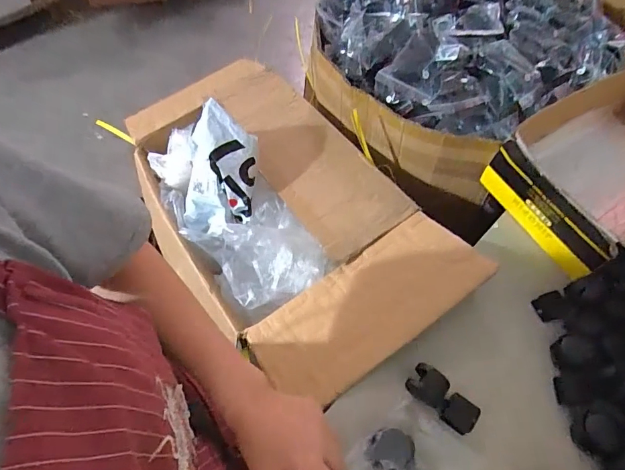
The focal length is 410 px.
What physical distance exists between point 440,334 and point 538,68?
18.63 inches

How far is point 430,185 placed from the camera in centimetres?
74.0

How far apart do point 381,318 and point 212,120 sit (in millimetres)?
408

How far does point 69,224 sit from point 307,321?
0.345 m

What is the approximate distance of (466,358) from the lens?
0.510m

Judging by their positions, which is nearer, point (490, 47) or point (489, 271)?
point (489, 271)

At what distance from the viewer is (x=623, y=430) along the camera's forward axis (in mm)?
449

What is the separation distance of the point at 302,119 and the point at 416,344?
486 millimetres

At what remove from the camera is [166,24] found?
2178 mm

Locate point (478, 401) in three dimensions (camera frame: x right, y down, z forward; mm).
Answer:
(194, 194, 484)

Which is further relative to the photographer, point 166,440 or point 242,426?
point 242,426

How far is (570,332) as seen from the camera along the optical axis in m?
0.522

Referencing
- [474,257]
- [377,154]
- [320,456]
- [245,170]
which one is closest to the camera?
[320,456]

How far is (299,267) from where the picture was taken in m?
0.673

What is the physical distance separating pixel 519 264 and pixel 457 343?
16.8cm

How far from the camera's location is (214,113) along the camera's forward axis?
2.199ft

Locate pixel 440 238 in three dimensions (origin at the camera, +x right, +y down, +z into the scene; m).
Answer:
(0.185, 0.004, 0.596)

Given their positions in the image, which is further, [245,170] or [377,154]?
[377,154]

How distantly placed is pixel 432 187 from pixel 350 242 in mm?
213

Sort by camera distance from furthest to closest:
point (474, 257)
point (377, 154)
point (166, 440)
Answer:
point (377, 154), point (474, 257), point (166, 440)

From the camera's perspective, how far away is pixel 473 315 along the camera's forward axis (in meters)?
0.541

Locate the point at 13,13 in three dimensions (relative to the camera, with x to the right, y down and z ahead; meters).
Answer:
(-1.586, -1.174, 2.197)

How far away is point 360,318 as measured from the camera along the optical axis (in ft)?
1.802
